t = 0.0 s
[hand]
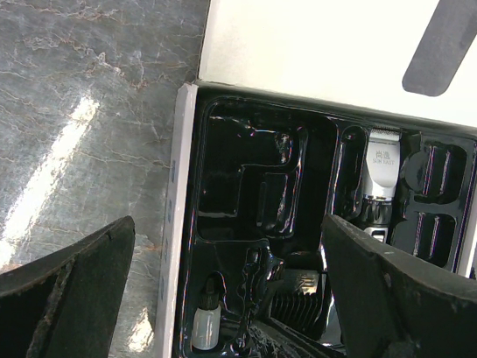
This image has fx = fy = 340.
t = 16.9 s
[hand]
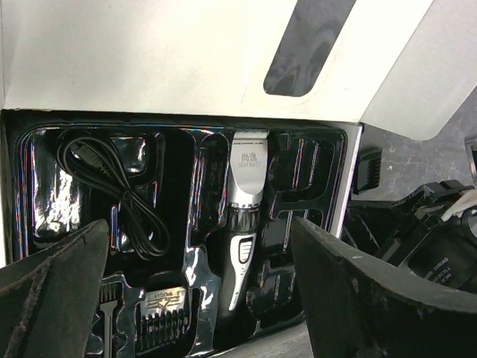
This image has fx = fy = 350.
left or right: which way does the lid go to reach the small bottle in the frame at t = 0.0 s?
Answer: left
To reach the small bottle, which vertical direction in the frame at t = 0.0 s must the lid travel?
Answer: down
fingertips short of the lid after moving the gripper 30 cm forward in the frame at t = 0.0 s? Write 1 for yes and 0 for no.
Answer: 0
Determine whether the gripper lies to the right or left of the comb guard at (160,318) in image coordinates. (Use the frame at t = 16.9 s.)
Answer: right
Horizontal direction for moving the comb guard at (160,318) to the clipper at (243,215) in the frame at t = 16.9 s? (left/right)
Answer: right
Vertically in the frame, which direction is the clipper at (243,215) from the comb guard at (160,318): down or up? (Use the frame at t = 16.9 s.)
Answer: up
